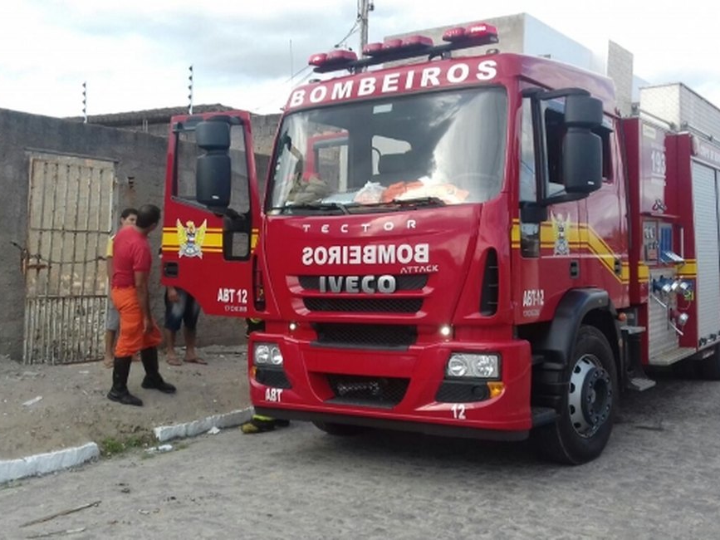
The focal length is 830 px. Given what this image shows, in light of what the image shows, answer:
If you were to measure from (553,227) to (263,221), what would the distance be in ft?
6.57

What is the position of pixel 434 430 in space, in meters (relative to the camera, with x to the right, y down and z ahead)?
(0.46, 0.98, 5.06)

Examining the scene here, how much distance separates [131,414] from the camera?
6.81 m

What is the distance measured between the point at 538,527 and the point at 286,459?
86.0 inches

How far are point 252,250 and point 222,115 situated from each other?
1.05 metres

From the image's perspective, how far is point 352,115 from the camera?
5.86 m

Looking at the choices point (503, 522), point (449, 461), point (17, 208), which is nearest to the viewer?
point (503, 522)

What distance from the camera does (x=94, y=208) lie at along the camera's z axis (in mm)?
8352

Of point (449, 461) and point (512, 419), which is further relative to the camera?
point (449, 461)

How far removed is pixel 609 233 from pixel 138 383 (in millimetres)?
4277

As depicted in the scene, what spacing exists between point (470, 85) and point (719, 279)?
4.92 meters

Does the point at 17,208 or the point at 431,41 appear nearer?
the point at 431,41

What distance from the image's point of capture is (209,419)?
7.11 metres

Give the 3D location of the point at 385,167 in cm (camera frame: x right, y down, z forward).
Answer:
(17, -69, 561)

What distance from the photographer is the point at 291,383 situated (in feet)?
18.4

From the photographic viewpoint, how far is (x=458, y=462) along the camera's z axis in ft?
19.2

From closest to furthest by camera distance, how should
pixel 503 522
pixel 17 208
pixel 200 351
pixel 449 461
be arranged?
pixel 503 522 < pixel 449 461 < pixel 17 208 < pixel 200 351

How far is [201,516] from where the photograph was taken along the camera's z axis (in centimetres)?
468

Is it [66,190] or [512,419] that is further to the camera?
[66,190]

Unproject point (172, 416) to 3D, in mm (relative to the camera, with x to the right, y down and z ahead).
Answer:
(-1586, 1239, 7032)

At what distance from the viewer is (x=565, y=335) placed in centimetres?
535

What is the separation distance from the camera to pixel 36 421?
20.8 feet

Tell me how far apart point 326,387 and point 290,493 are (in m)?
0.76
